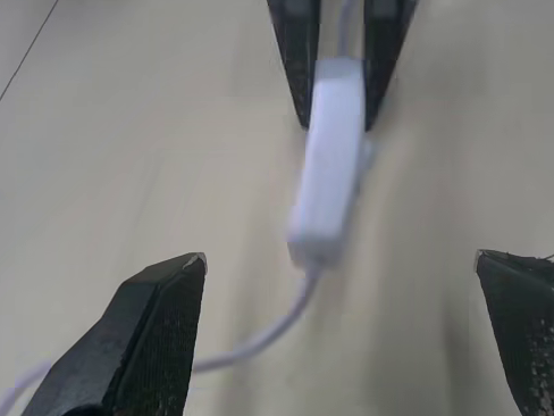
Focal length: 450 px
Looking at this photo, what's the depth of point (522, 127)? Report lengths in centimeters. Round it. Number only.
16

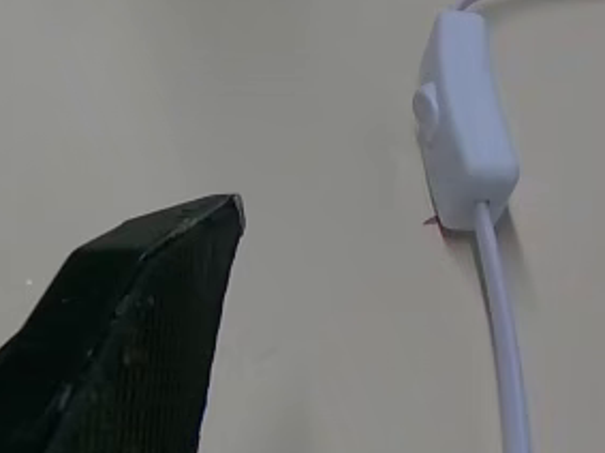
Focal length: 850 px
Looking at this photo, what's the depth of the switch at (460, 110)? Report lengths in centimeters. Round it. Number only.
20

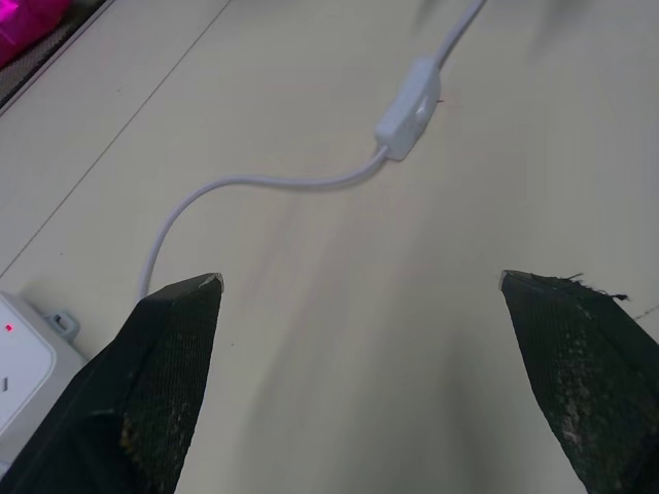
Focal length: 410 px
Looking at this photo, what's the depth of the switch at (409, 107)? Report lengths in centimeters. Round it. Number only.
21

